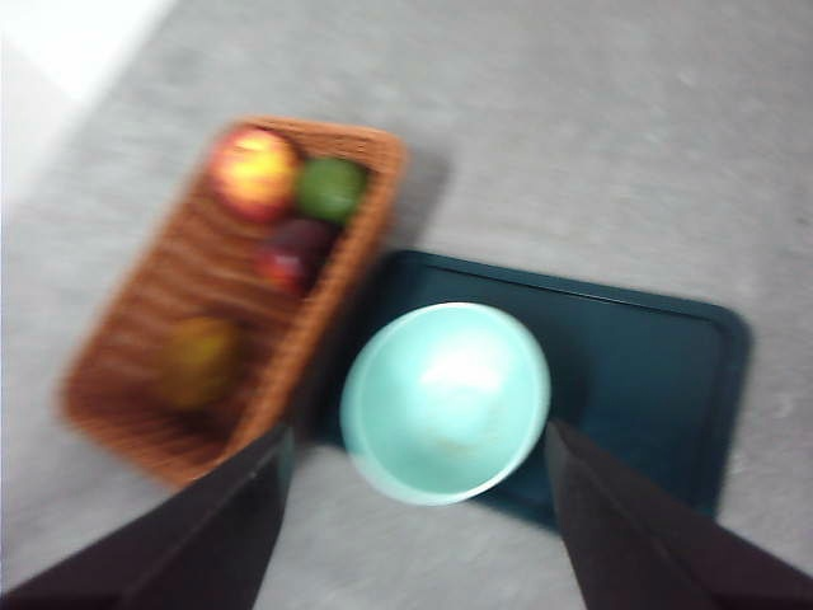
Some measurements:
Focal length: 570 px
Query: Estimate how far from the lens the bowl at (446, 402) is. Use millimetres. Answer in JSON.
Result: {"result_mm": 397}
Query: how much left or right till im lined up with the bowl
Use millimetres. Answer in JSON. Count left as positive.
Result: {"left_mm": -20}
